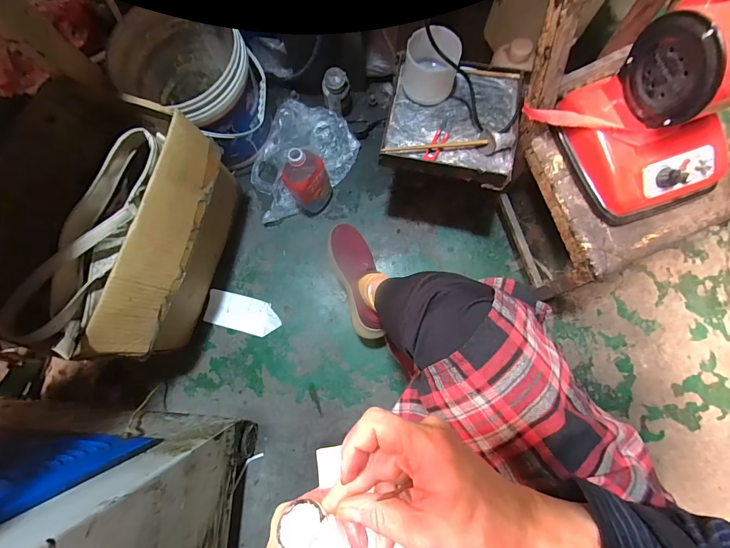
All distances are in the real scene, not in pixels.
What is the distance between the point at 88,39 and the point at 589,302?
1.434 m

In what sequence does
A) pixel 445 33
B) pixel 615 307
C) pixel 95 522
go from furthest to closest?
pixel 615 307
pixel 445 33
pixel 95 522

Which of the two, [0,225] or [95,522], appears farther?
[0,225]

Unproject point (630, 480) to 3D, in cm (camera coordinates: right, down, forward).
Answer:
(21.5, 16.7, 28.1)

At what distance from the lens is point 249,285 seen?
0.860 m

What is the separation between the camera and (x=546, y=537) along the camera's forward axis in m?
0.184

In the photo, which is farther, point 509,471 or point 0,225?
point 0,225

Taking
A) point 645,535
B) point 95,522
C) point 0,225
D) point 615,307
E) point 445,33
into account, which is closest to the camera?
point 645,535

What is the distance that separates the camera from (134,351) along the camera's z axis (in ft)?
1.929

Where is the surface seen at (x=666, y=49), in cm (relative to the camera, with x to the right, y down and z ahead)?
(37.4, -27.8, 43.1)

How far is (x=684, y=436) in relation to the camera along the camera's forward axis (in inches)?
30.94

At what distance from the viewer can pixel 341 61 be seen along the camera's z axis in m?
0.841

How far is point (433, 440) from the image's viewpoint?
186mm

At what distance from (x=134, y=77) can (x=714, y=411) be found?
148.6cm

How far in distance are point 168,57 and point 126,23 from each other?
139 mm

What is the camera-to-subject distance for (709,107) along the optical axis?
41.3 centimetres

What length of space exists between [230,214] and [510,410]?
29.06 inches

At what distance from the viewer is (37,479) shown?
0.374m

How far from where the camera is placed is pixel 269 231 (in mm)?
886

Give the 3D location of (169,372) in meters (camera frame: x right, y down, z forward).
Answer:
(-0.466, 0.233, 0.828)

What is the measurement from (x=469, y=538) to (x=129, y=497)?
403 mm

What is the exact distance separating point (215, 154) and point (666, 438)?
3.749 feet
